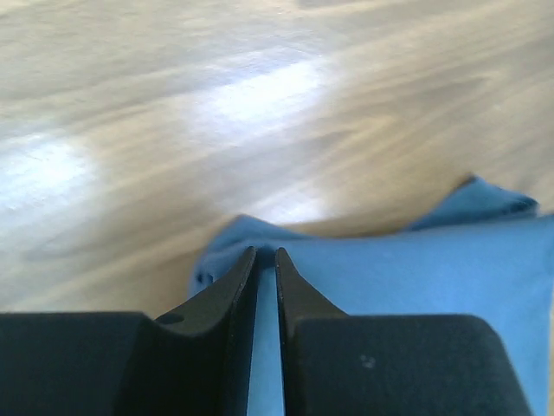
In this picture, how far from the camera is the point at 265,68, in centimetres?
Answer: about 15.5 cm
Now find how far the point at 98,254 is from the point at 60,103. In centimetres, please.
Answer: about 6.0 cm
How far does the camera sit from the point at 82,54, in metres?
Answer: about 0.127 m
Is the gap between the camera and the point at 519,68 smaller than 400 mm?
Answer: yes
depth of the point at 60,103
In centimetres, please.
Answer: about 12.6 cm
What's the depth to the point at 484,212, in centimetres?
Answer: about 22.3 cm
